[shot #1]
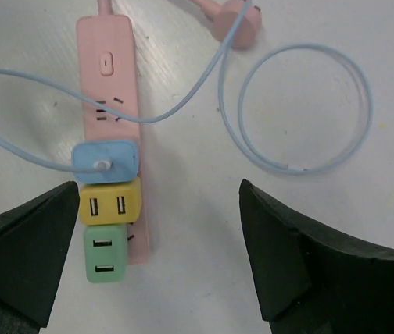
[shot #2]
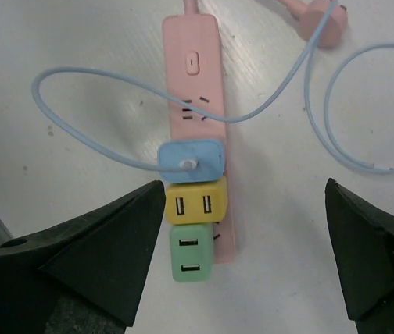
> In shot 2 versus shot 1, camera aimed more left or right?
Left
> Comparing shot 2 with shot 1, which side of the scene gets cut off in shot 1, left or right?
Left
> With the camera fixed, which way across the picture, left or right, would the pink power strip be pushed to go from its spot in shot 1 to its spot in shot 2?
Right
